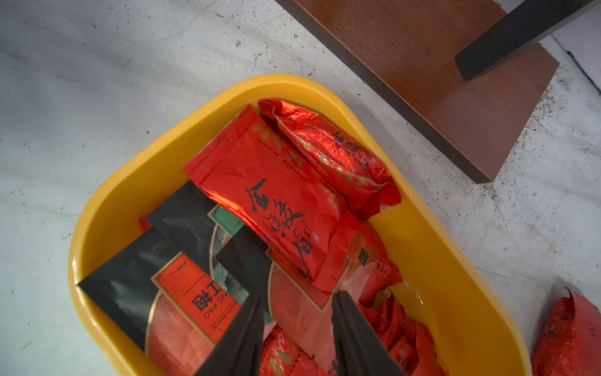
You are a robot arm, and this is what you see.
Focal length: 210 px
**Question:** Give me the depth of the red foil pouch at (347, 165).
A) 5.6 cm
B) 11.7 cm
**Answer:** B)

**Question:** Next: overall length of the red foil pouch at (347, 165).
A) 2.0 cm
B) 17.1 cm
C) 8.3 cm
D) 4.0 cm
**Answer:** C)

**Question:** Ignore everything else; how wide is the red foil pouch at (347, 165) (cm)?
**Answer:** 2.6 cm.

